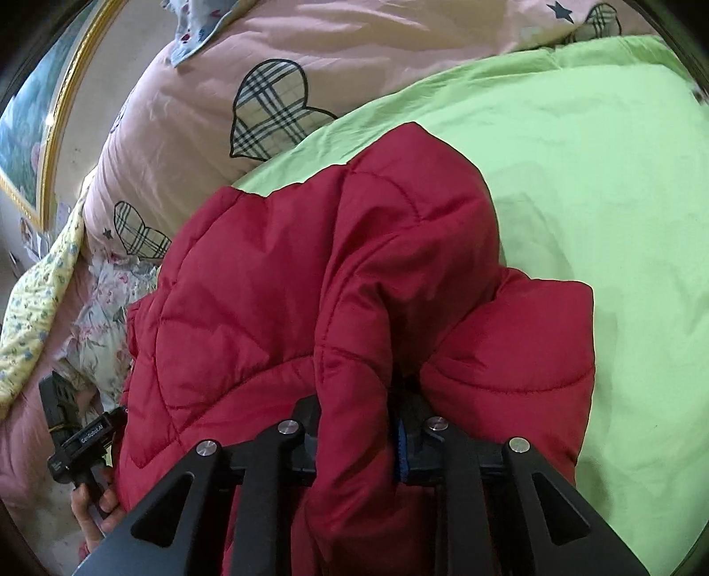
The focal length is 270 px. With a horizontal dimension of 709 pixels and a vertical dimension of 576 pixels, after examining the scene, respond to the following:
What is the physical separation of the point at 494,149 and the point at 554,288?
6.37 inches

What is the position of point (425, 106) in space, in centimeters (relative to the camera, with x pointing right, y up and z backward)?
(9.0, 26.5, -28.7)

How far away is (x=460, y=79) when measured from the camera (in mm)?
257

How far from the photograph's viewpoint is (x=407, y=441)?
2.85 inches

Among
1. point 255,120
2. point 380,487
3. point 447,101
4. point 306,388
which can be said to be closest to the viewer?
point 380,487

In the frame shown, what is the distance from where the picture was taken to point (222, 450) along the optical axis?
0.066m

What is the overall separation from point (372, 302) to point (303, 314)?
0.142ft

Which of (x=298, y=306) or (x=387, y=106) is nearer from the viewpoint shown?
(x=298, y=306)

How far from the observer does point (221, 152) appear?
391 mm

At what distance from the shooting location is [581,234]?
12.3 centimetres

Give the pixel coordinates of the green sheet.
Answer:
(597,186)

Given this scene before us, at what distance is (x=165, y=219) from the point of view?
48.0cm

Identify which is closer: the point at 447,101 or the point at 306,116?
the point at 447,101

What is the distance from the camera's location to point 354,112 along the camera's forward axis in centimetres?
33.6

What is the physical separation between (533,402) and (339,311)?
0.083m

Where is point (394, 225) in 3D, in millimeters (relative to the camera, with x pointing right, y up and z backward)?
(14, 31, -103)

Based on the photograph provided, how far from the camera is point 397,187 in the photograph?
0.109 metres
